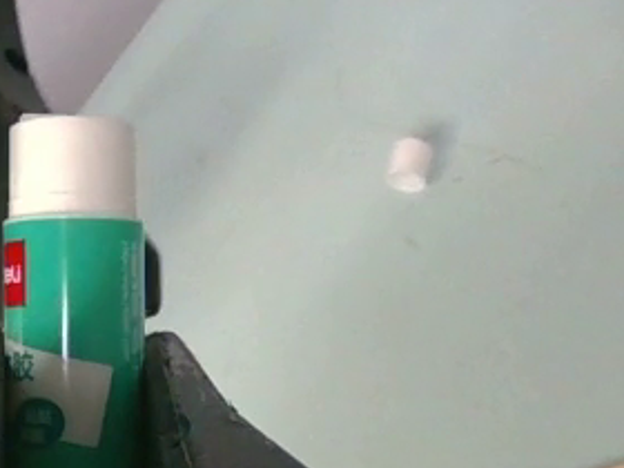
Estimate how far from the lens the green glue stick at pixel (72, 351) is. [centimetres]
Somewhere near 11.7 centimeters.
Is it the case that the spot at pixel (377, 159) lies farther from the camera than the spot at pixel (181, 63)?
No.
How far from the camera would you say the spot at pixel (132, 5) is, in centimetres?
78.7 centimeters.
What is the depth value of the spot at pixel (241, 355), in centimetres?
The camera is 52.1 centimeters from the spot at pixel (241, 355).
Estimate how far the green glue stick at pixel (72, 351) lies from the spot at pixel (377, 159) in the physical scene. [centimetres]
That's roughly 43.3 centimeters.
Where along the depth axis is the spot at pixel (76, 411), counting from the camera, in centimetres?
Around 11.6 centimeters.
